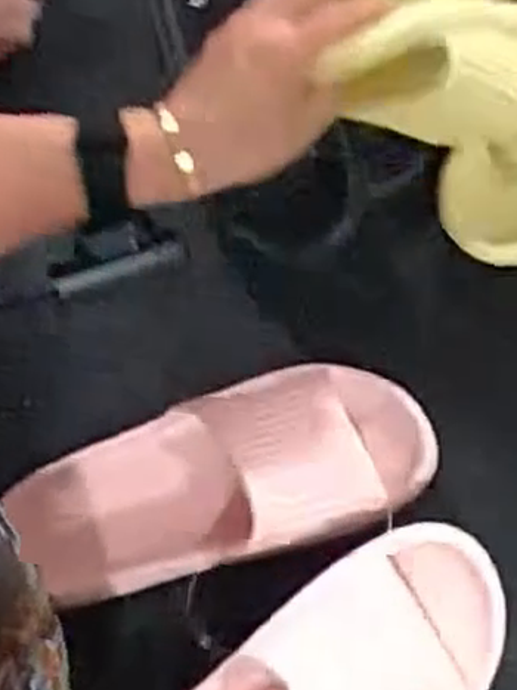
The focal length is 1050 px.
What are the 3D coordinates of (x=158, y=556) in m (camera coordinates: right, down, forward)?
(-0.056, 0.118, 0.594)

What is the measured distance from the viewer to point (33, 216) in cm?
51.2

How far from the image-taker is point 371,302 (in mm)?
658

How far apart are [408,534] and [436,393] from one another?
12.1 cm

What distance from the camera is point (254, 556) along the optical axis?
1.924 feet

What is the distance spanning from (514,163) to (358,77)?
5.85 inches

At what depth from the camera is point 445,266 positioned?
650mm

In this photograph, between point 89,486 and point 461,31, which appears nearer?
point 461,31

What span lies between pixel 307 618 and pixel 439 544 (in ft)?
0.260

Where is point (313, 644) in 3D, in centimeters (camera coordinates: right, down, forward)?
(2.9, 15.4, 54.4)

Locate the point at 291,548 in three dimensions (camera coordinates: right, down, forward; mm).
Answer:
(19, 113, 585)

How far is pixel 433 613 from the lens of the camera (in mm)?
539

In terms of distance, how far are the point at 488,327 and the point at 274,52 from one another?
235 mm

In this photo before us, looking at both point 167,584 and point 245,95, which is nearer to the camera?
point 245,95

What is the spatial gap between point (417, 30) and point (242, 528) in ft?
0.912

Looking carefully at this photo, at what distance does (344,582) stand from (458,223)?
0.233 metres

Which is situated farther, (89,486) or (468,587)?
(89,486)

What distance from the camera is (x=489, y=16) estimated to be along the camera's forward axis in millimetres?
541

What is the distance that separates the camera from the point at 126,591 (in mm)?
602

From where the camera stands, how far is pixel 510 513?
63.4cm

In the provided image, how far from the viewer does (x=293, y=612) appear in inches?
21.75
